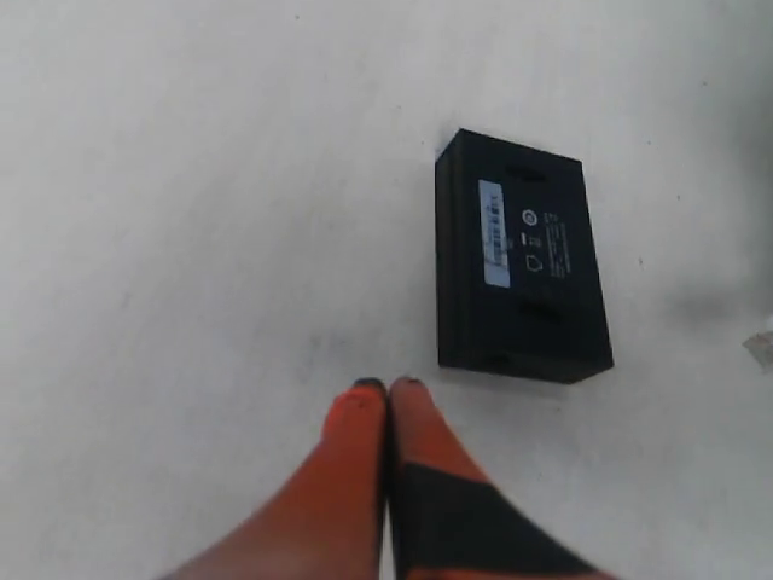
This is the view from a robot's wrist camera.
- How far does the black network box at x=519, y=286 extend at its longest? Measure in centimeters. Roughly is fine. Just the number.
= 9
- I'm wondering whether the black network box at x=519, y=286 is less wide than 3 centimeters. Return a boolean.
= False
